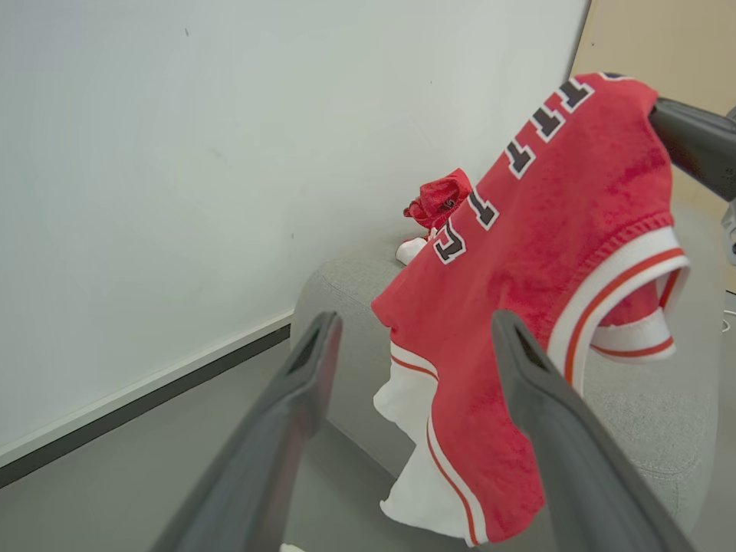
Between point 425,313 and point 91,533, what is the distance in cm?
61.6

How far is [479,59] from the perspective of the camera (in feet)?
3.231

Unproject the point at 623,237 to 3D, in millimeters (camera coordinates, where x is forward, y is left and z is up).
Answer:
(138, -101, 16)

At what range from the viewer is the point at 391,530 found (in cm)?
54.4

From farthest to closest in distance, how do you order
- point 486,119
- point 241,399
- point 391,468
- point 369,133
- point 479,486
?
point 486,119
point 369,133
point 241,399
point 391,468
point 479,486

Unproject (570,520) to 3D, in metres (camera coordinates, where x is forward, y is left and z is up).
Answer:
(0.057, -0.034, -0.041)

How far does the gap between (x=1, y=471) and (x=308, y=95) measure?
0.765m

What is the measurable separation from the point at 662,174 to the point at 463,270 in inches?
4.06

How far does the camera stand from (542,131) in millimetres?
166

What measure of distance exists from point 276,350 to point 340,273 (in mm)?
405

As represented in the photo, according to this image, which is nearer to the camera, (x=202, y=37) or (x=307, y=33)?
(x=202, y=37)

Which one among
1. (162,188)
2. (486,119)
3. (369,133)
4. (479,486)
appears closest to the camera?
(479,486)

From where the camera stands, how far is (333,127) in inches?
29.87

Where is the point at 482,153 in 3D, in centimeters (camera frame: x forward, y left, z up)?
(120.9, -37.7, 40.1)

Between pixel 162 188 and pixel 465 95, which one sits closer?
pixel 162 188

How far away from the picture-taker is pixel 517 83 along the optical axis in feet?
3.863

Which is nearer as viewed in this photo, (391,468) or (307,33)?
(391,468)

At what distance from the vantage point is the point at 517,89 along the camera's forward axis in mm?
1194

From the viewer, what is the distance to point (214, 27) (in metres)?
0.547

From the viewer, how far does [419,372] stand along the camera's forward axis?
25.0 centimetres

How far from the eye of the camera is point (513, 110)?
123.9 cm

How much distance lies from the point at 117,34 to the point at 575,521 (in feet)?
2.072

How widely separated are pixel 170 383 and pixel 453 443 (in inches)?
26.63
